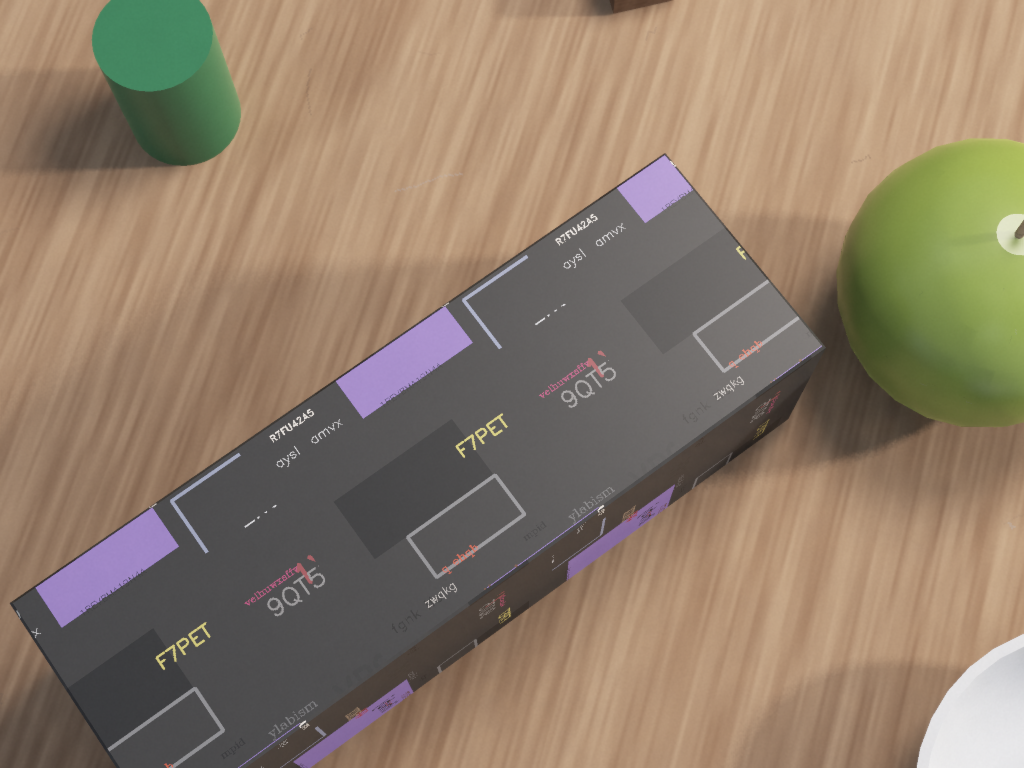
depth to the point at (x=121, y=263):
53.7 cm
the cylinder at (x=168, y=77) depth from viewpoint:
49.7 cm
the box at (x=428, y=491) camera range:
44.3 cm
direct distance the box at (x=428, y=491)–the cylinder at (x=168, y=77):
14.8 cm
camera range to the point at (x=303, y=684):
42.9 cm
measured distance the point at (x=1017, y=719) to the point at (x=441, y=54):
26.6 cm
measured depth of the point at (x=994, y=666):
47.4 cm
